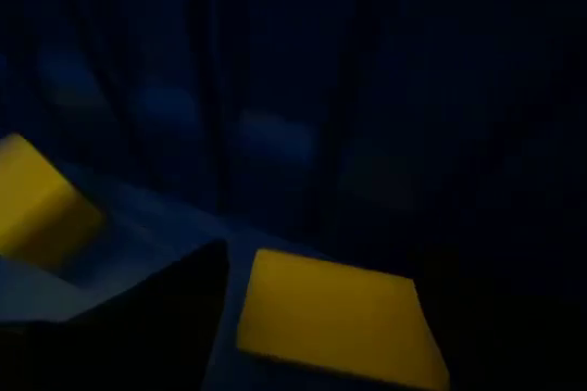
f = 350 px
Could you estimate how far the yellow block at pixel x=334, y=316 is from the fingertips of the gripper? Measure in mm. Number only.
18
